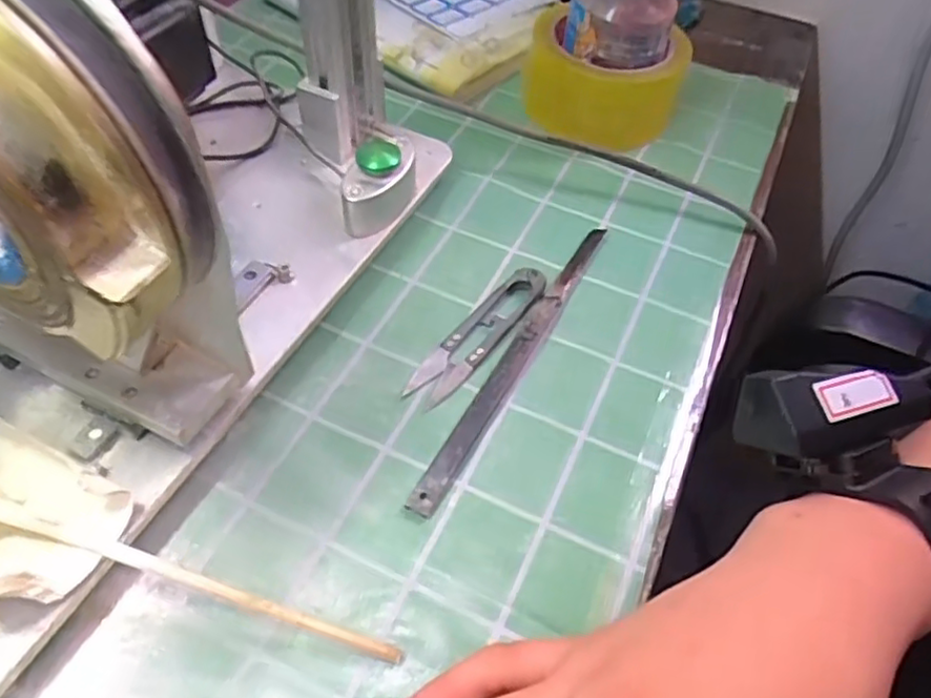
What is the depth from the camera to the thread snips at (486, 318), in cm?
34.7
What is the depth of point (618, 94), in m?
0.438
